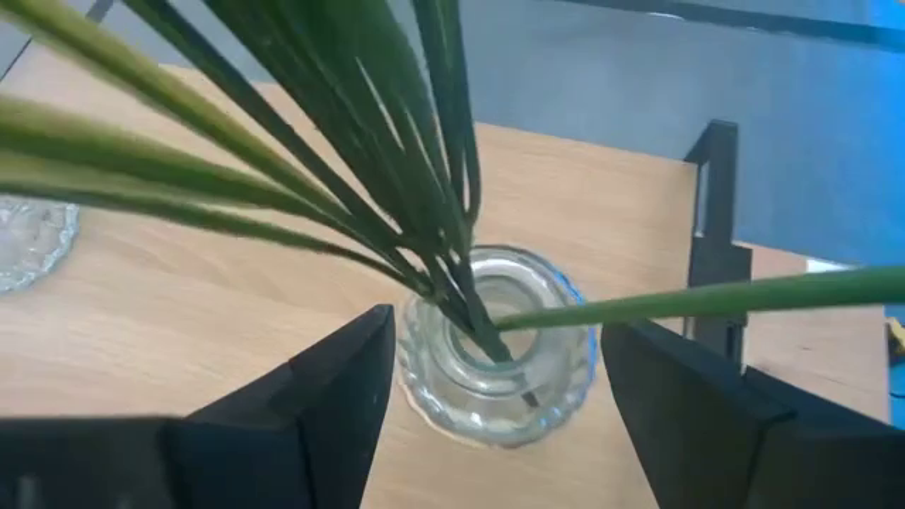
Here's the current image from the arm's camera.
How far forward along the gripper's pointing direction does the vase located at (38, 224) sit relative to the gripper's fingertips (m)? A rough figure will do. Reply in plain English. Measured along the approach axis, the fingertips are short of the vase located at (38, 224) by 0.12m.
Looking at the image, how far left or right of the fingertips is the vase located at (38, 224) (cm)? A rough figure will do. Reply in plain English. Relative to the jaws, the side-to-side position of the vase located at (38, 224) is 22cm left.
